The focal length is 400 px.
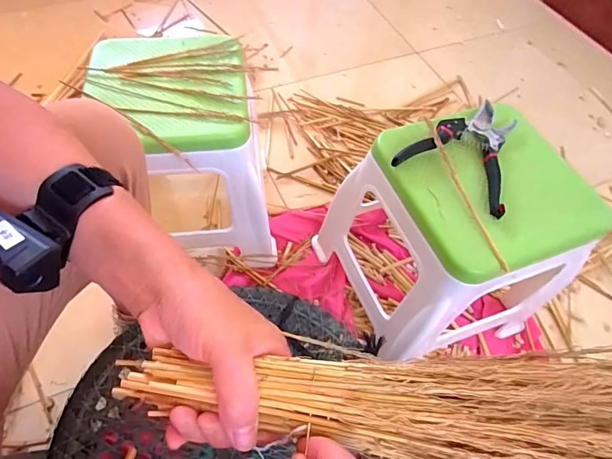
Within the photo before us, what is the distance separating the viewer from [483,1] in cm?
135.2

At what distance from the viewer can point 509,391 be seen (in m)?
0.20

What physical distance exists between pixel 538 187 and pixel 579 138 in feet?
2.37

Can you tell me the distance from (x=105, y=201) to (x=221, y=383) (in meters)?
0.15

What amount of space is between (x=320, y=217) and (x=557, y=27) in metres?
1.06

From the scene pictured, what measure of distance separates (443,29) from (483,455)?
1.40 metres

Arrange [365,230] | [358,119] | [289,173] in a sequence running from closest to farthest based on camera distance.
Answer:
1. [365,230]
2. [289,173]
3. [358,119]

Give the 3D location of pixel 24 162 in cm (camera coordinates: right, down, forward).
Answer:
(-19.8, -4.7, 26.9)

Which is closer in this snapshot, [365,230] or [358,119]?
[365,230]

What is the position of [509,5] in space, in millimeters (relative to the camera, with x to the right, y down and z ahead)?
(667, -738, 1343)

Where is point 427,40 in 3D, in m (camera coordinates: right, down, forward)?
(0.386, -0.608, 1.299)

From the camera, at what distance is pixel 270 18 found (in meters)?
1.27

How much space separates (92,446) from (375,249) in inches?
23.18

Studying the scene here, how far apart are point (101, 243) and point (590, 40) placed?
1505 mm

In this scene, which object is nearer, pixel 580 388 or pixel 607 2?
pixel 580 388

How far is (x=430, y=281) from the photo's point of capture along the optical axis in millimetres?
527

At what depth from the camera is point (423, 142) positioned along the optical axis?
52.8cm

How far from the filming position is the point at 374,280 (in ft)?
2.58

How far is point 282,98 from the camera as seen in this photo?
107.8 centimetres

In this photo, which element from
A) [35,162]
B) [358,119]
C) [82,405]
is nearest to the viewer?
[35,162]

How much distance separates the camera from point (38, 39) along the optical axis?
1.28 meters

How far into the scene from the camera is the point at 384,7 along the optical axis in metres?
1.40
